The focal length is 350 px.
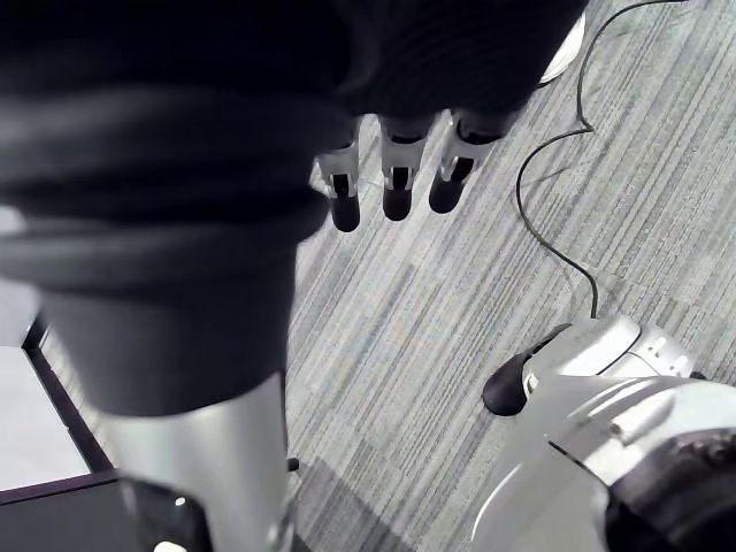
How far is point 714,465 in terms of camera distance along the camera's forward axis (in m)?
0.12

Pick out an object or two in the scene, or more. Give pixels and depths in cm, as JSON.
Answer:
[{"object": "floor", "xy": [459, 311], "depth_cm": 66.4}]

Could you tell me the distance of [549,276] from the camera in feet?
1.98

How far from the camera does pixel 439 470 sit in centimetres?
62.7

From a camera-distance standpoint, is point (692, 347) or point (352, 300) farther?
point (352, 300)

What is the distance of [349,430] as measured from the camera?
725mm

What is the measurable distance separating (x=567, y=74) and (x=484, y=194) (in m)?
0.26

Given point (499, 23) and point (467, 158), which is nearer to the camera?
point (499, 23)

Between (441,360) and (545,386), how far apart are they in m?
0.39

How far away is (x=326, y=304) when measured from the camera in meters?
0.81

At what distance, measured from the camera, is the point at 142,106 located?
41mm

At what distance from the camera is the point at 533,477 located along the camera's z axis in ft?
0.56

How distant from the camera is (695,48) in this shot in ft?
1.84

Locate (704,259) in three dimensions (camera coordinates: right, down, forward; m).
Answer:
(0.510, -0.044, 0.510)

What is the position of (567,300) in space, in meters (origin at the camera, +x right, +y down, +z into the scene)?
(0.348, 0.019, 0.584)

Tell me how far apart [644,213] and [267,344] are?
69.5cm

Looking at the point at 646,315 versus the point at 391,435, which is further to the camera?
the point at 391,435

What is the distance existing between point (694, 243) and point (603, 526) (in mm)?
587
